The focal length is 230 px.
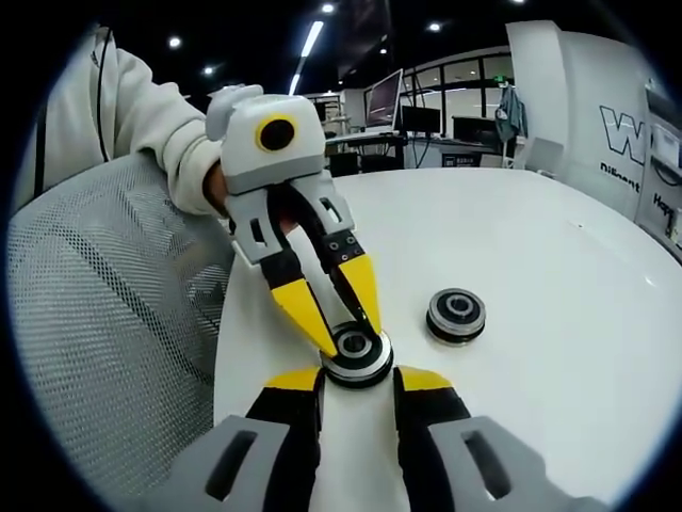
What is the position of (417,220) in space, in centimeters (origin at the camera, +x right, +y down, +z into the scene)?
(9.4, -6.0, 30.6)

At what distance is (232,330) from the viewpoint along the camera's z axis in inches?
6.35

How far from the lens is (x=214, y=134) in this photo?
120mm

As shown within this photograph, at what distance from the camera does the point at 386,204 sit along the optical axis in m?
0.371

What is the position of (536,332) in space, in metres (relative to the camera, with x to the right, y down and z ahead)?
(0.144, 0.054, 0.125)

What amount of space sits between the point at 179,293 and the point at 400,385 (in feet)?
0.625

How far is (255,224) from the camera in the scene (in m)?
0.138

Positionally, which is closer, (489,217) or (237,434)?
(237,434)

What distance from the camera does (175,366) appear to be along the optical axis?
0.115 m

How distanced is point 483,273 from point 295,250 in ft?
0.683

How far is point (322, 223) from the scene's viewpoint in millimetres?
144

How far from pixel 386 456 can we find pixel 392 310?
10.7cm

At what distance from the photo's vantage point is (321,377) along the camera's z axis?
0.337ft

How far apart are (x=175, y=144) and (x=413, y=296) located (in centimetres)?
31.8

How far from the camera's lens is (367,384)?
0.369 ft

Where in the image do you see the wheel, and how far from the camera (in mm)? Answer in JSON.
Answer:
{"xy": [358, 355], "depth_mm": 116}

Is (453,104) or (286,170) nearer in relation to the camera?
(286,170)

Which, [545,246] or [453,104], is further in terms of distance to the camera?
[453,104]
